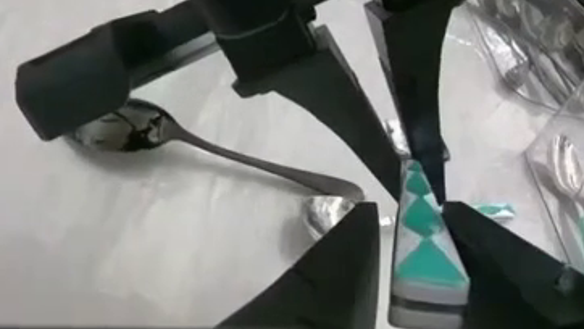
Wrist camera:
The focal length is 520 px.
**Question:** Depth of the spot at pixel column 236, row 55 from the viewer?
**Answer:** The camera is 0.137 m from the spot at pixel column 236, row 55.

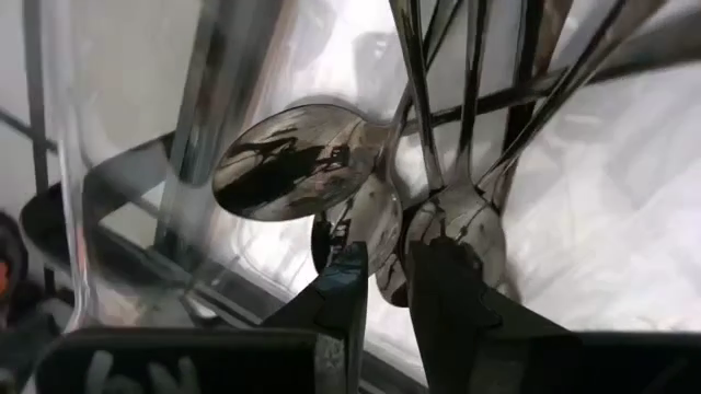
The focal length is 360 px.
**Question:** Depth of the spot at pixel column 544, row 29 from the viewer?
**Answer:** The camera is 0.107 m from the spot at pixel column 544, row 29.

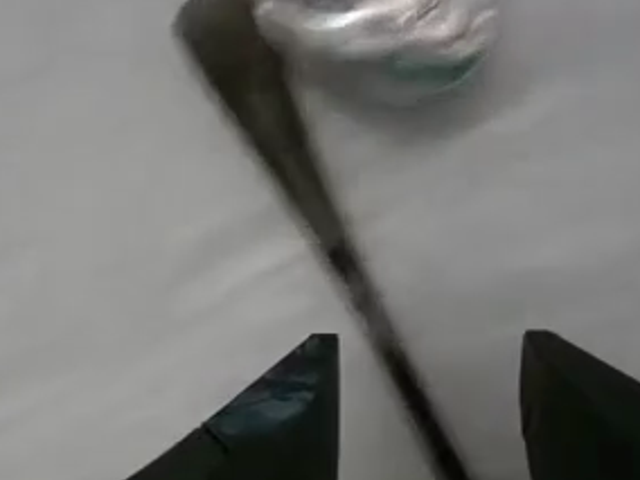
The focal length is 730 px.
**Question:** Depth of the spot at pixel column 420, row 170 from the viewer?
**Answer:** The camera is 0.140 m from the spot at pixel column 420, row 170.

